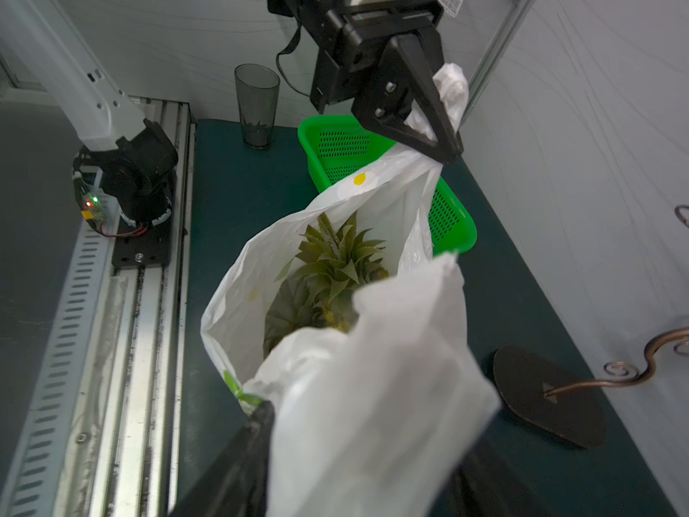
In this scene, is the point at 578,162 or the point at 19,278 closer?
the point at 19,278

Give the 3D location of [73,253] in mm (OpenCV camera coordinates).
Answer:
(-397, -7, 442)

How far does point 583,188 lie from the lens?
576 mm

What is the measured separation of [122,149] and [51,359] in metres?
0.25

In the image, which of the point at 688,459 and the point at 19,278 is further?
the point at 688,459

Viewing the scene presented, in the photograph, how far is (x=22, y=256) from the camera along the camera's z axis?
422 mm

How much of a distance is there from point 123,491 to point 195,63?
687 millimetres

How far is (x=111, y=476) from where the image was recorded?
32.5cm

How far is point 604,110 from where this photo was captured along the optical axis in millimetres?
527

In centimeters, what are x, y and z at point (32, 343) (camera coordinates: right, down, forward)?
(-38.1, 9.7, 37.2)

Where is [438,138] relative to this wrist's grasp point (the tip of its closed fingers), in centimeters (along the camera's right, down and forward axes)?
(6.4, -12.9, 10.8)

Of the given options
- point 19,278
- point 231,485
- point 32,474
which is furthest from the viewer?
point 19,278

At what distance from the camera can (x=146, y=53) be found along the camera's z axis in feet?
1.93

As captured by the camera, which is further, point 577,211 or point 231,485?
point 577,211

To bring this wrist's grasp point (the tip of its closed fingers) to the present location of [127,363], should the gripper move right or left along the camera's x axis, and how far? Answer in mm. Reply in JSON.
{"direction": "left", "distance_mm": 281}

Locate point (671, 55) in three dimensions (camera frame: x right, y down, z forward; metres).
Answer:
(0.525, -0.304, 0.437)

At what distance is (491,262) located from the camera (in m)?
0.67

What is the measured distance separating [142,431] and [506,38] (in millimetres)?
996

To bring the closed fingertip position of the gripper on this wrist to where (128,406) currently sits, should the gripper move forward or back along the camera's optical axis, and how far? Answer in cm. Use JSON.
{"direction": "forward", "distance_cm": 26.5}

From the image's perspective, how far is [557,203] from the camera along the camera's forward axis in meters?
0.63

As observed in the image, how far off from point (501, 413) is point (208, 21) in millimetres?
860

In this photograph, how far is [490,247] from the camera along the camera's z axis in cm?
70.4

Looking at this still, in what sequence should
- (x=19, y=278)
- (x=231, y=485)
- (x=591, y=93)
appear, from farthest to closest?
(x=591, y=93)
(x=19, y=278)
(x=231, y=485)

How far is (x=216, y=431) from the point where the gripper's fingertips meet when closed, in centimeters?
35.3

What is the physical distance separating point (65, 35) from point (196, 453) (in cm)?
44.6

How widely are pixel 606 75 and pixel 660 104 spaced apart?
0.11 meters

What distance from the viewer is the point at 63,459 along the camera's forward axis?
1.060ft
